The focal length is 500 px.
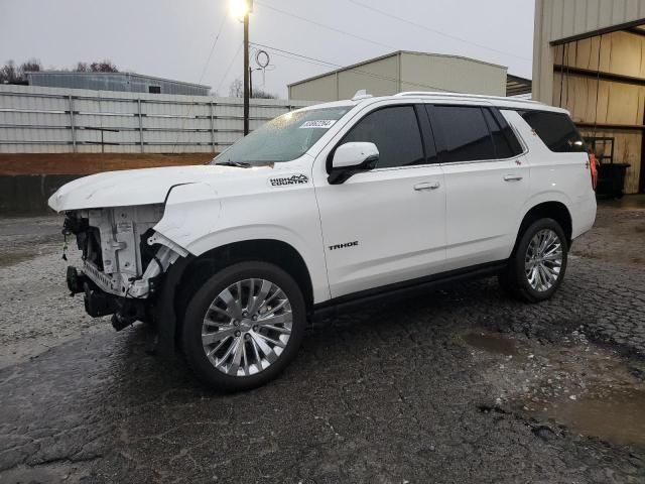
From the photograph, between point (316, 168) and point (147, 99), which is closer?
point (316, 168)

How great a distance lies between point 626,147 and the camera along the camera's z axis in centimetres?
1686

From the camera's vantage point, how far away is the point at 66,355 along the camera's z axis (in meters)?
3.96

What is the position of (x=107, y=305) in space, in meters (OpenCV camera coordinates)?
(-1.41, 0.41, 3.25)

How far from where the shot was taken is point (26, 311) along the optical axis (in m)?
5.06

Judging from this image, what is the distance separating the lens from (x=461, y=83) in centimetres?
3105

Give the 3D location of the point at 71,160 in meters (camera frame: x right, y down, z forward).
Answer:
(-8.57, -2.77, 16.91)

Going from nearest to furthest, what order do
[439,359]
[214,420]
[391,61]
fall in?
[214,420]
[439,359]
[391,61]

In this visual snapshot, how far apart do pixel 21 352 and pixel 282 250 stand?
7.97 ft

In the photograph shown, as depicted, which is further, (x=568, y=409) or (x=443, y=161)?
(x=443, y=161)

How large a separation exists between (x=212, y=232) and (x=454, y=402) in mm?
1812

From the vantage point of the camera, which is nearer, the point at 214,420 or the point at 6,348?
the point at 214,420

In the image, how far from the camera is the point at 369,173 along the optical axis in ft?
11.9

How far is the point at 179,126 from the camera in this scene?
65.3ft

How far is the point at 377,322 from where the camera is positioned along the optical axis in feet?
14.8

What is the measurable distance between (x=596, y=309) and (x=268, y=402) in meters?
3.37

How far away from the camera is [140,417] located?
2.97m

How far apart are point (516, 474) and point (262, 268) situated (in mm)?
1801

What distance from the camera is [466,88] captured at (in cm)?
3145

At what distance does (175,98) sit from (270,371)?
18340mm

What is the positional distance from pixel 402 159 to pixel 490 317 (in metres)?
1.78

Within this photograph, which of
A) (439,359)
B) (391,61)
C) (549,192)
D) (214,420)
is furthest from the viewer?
(391,61)

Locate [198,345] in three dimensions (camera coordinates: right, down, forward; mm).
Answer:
(-754, 626, 3006)
